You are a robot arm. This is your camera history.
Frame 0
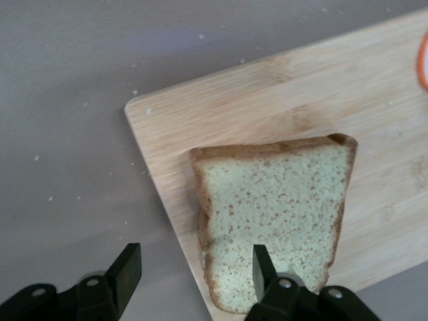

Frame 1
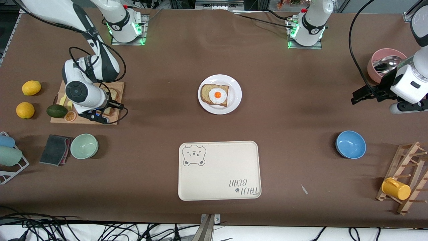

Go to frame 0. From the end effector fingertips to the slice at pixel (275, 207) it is 63 mm.
